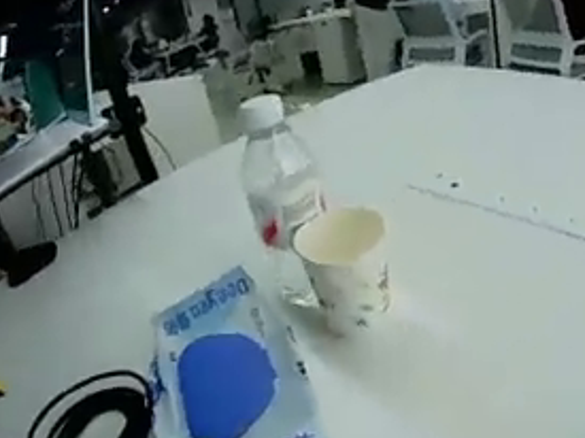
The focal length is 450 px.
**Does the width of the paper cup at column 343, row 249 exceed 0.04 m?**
Yes

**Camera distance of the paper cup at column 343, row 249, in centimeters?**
The paper cup at column 343, row 249 sits about 32.0 cm away.

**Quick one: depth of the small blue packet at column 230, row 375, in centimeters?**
I'd say 32.1 cm.

